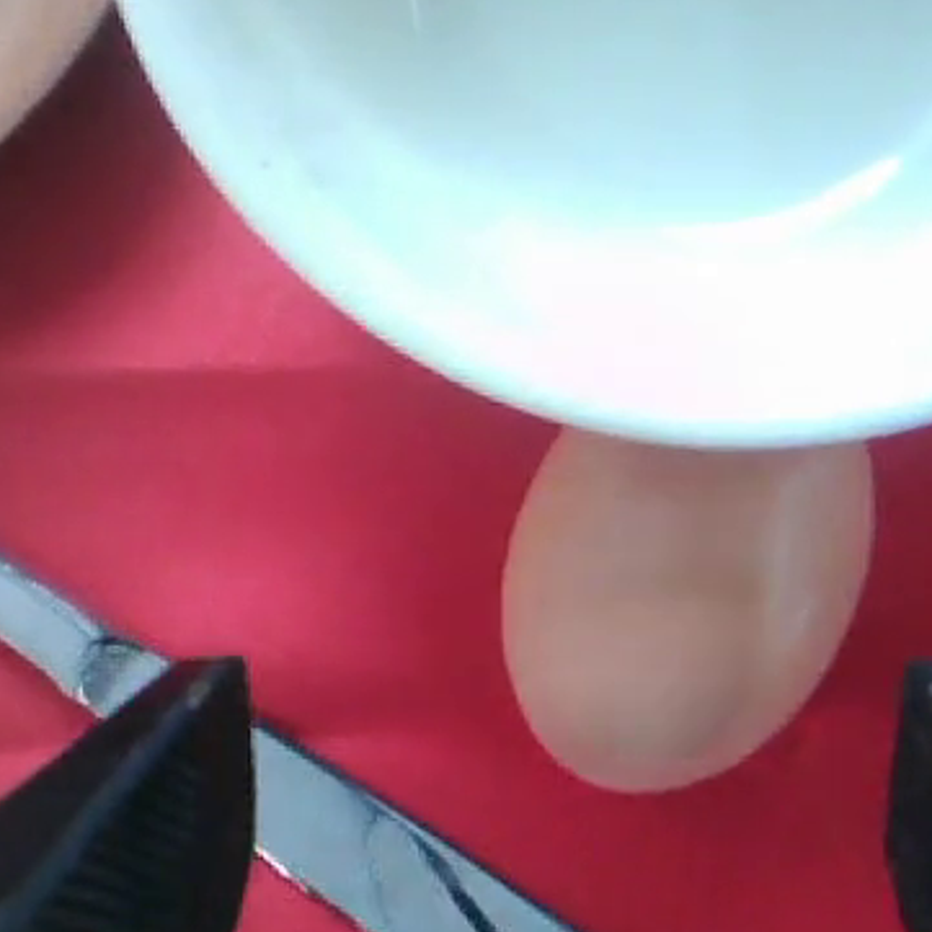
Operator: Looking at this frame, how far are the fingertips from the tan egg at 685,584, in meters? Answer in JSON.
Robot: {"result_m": 0.029}
